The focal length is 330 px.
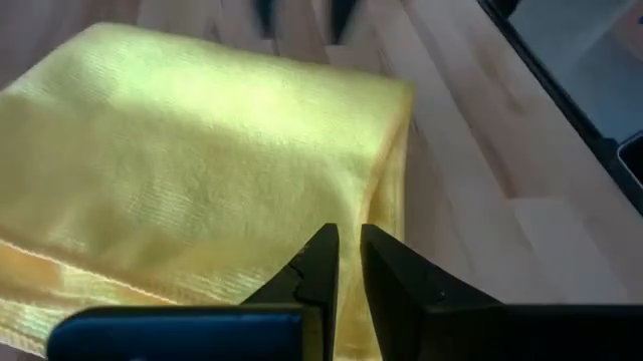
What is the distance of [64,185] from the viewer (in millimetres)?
141

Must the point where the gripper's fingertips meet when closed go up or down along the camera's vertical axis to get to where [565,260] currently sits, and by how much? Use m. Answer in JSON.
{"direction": "down", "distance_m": 0.024}

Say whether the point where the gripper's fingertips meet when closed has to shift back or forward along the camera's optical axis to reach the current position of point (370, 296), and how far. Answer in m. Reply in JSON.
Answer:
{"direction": "back", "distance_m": 0.018}

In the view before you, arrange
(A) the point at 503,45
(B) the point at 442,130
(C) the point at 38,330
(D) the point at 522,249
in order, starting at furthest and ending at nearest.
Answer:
1. (A) the point at 503,45
2. (B) the point at 442,130
3. (D) the point at 522,249
4. (C) the point at 38,330

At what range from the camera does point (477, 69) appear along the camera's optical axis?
0.269 meters

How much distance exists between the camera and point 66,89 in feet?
0.559

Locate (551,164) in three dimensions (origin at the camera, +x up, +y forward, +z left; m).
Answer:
(0.013, 0.220, -0.155)

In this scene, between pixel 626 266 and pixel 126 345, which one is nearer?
pixel 126 345

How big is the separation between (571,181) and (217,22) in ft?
0.896

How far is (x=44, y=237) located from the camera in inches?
5.01

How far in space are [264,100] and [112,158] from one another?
82 mm

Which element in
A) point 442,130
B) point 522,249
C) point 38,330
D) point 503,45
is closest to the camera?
point 38,330

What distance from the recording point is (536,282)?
168mm

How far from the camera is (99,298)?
0.121 m

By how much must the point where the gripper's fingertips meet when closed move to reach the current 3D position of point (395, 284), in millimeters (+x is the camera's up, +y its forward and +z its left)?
(-3, -39, -5)

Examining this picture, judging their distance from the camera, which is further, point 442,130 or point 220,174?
point 442,130

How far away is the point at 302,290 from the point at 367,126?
0.138 m

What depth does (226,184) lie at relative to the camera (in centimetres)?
15.4

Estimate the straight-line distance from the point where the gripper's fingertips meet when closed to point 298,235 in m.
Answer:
0.042

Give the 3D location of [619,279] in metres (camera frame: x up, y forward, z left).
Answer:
(-0.053, 0.178, -0.163)

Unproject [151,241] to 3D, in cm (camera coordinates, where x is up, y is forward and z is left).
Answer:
(-2.4, 13.4, 7.1)

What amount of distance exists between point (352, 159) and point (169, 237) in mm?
94

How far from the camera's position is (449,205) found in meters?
0.186

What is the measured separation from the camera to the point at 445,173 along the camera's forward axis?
0.651 ft

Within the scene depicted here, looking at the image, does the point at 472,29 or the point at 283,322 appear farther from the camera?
the point at 472,29

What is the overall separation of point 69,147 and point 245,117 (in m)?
0.084

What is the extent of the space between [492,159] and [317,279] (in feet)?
0.614
